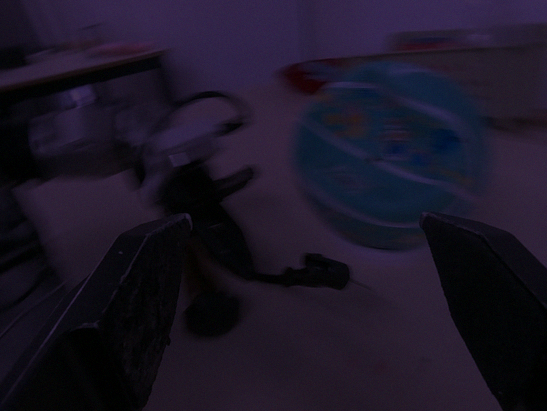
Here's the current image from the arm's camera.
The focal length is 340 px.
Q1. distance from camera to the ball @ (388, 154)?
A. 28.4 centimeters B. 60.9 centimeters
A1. A

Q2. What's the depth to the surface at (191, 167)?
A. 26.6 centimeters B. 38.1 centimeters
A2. A

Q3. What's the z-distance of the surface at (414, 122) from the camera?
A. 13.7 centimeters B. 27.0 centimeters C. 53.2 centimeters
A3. B

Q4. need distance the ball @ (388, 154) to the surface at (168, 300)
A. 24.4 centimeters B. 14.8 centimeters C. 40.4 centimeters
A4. A

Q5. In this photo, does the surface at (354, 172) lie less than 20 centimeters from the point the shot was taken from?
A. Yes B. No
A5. B

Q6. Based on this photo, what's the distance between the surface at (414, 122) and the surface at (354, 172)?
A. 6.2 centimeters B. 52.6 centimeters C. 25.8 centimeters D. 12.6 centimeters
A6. A

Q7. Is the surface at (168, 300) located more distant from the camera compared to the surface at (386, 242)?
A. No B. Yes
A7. A

